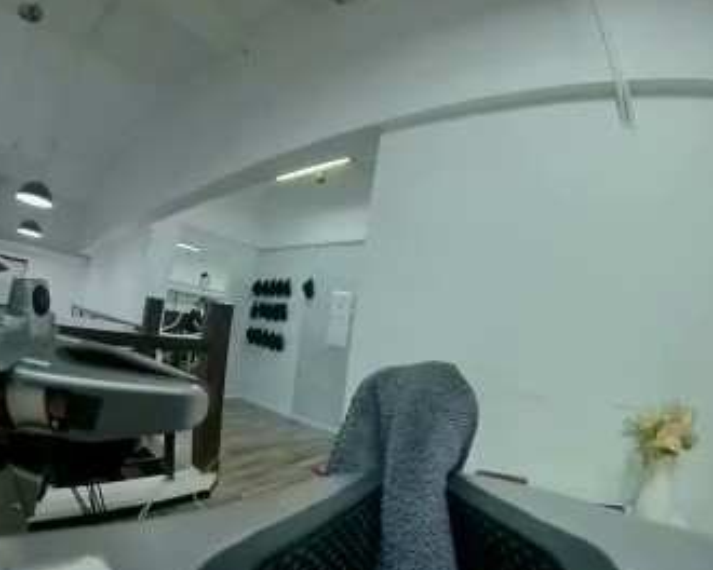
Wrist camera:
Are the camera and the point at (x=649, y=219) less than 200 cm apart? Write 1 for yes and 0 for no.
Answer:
1
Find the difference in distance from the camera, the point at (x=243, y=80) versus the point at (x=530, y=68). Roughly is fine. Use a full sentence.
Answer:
The front-to-back separation from the point at (x=530, y=68) back to the point at (x=243, y=80) is 148 cm.
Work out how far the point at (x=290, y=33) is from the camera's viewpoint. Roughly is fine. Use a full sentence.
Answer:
The image puts the point at (x=290, y=33) at a depth of 231 cm.
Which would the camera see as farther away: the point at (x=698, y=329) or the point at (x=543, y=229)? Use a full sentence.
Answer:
Between the point at (x=698, y=329) and the point at (x=543, y=229), the object deeper in the scene is the point at (x=543, y=229).
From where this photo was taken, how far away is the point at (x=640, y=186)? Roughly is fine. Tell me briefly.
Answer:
The depth at the point at (x=640, y=186) is 78 cm.
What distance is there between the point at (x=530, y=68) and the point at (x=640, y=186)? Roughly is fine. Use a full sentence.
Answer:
From the point at (x=530, y=68) to the point at (x=640, y=186) it is 65 cm.
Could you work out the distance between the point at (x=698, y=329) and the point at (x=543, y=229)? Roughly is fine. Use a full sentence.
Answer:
The segment joining the point at (x=698, y=329) and the point at (x=543, y=229) has a length of 57 cm.
